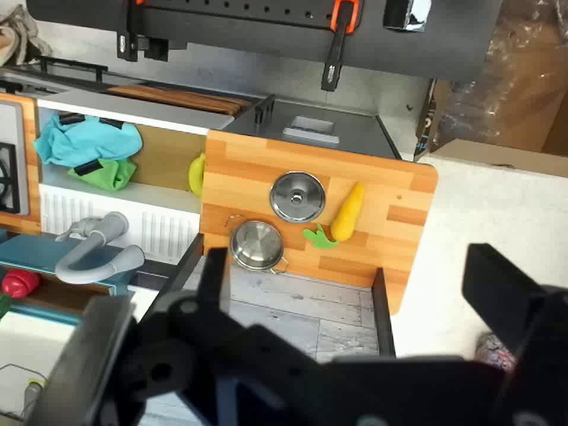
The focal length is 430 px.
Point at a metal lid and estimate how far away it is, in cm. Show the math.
Position in the image: (297, 193)
Edge pixels: (270, 197), (325, 197)
Size in pixels = 325 - 270 = 55 px
Actual size ≈ 9.6 cm
Depth = focal length * actual size / size in pixels = 430 * 9.6 / 55 = 75.1 cm
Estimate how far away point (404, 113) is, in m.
1.218
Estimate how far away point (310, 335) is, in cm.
66.2
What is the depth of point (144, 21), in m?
0.638
